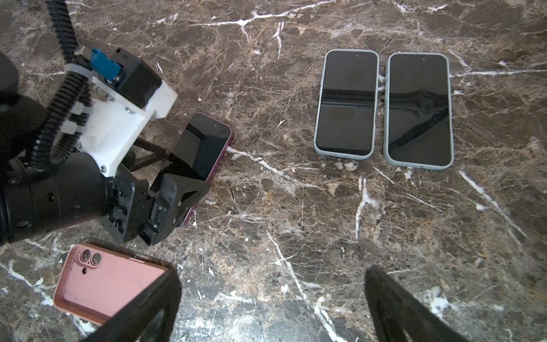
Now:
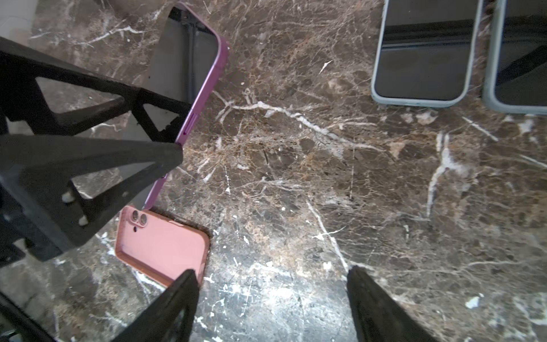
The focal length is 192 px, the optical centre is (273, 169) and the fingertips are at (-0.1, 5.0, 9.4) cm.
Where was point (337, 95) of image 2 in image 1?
[290, 146]
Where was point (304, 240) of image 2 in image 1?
[264, 267]
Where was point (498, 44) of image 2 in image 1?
[388, 123]
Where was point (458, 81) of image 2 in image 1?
[368, 142]
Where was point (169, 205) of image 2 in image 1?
[129, 241]
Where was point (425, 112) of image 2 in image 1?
[350, 162]
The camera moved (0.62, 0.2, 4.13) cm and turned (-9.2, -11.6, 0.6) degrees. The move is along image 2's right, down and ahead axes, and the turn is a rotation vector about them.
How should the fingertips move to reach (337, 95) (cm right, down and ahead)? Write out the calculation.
Same point in image 1: (290, 146)
Lens distortion: small, but non-square pixels can throw off triangulation
Depth ≈ 20.3 cm
Right of the camera ≈ 6.8 cm
Down from the camera ≈ -7.3 cm
Offset = (right, down, depth) - fingertips = (6.8, -7.3, 20.3) - (-0.1, 5.0, 9.4) = (6.9, -12.3, 10.9) cm
Would closing now pinch that exact spot? no
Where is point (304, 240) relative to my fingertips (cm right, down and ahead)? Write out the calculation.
Same point in image 1: (264, 267)
Lens distortion: small
With the camera's turn undone = (264, 267) rotated by (9.2, 11.6, -0.6) degrees = (303, 231)
Disparity in y = 231 - 240 = -9 px, too small to triangulate
Depth ≈ 20.0 cm
Right of the camera ≈ 3.2 cm
Down from the camera ≈ 7.0 cm
Offset = (right, down, depth) - fingertips = (3.2, 7.0, 20.0) - (-0.1, 5.0, 9.4) = (3.3, 2.0, 10.6) cm
Would closing now pinch that exact spot? no
